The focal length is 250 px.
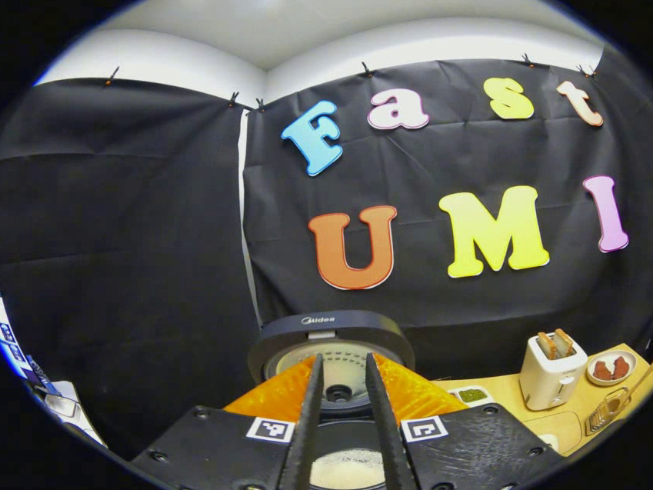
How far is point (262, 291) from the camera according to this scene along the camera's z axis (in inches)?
38.31

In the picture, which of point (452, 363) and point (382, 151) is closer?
point (452, 363)

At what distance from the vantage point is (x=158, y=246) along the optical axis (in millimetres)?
681

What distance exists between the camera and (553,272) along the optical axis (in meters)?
0.48

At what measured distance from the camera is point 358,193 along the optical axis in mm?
816

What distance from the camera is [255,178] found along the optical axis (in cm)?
100.3

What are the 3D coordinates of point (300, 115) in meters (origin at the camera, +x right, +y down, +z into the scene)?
(-0.129, -0.642, 0.933)

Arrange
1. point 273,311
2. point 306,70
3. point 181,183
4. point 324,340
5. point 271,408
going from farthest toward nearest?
1. point 306,70
2. point 273,311
3. point 181,183
4. point 324,340
5. point 271,408

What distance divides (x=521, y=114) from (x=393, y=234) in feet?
2.28

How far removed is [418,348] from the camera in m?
0.65

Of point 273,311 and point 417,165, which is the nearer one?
point 417,165

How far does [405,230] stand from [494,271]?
0.31 m

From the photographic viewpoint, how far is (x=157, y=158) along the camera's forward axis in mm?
668

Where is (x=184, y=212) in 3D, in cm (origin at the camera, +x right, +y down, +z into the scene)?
(-51.2, -13.1, 77.4)

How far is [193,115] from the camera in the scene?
769mm

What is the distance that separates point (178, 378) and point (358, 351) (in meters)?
0.77

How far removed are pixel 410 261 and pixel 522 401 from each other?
0.56 m

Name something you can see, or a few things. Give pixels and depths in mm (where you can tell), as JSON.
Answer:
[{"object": "tan tabletop", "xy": [514, 391], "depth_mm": 345}, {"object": "chopstick holder", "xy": [603, 411]}, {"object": "white toaster", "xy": [551, 370]}, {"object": "wooden spoon", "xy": [638, 381]}, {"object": "small plate", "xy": [610, 368]}]
